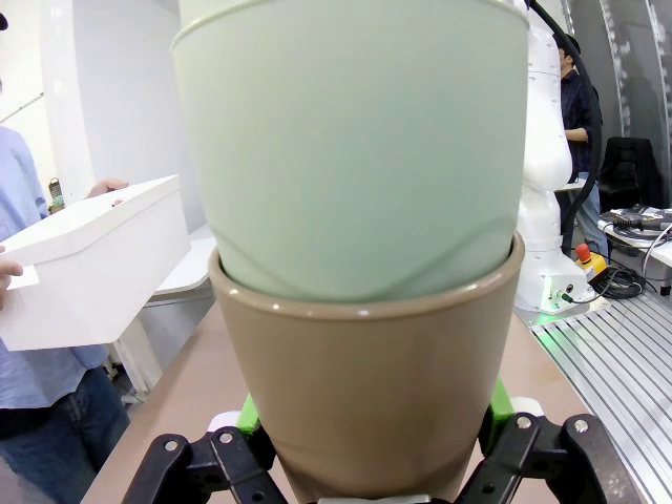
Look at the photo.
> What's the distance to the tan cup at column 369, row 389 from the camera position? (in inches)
Estimated at 2.8 inches.
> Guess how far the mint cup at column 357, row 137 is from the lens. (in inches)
Depth: 2.2 inches.
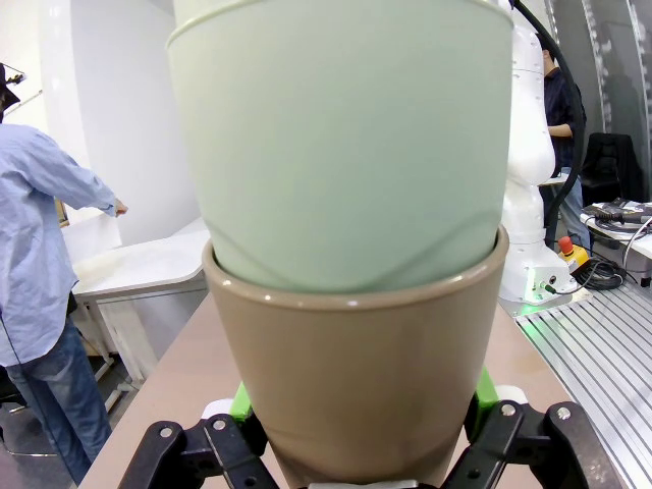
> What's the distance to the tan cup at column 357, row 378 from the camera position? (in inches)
Estimated at 2.8 inches.
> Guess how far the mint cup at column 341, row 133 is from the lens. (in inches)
Depth: 2.2 inches.
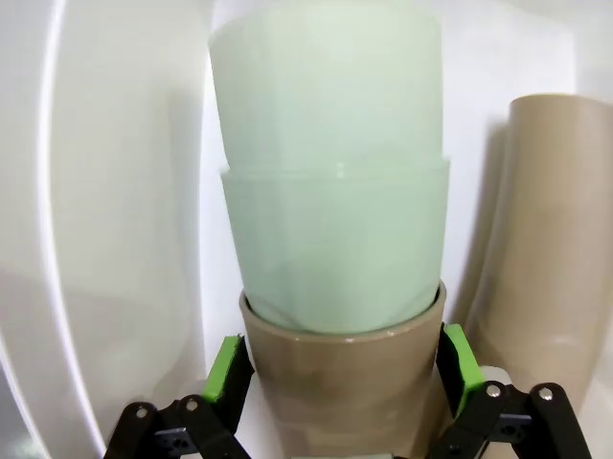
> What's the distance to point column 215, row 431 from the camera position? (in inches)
Estimated at 3.2 inches.
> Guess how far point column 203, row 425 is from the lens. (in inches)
Depth: 3.3 inches.
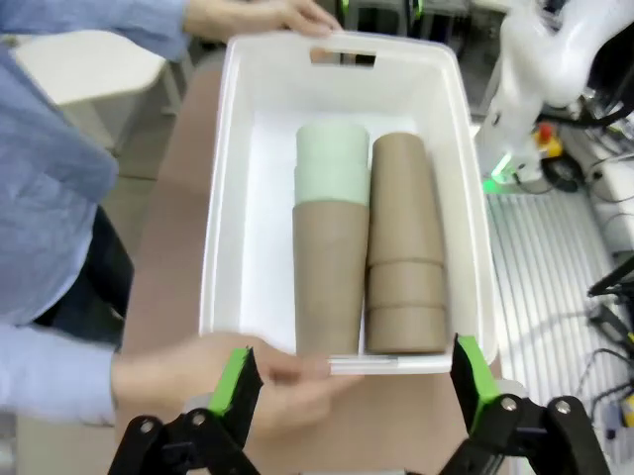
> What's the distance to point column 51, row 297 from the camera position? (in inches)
Estimated at 18.2 inches.
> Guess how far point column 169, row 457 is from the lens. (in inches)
Depth: 3.3 inches.
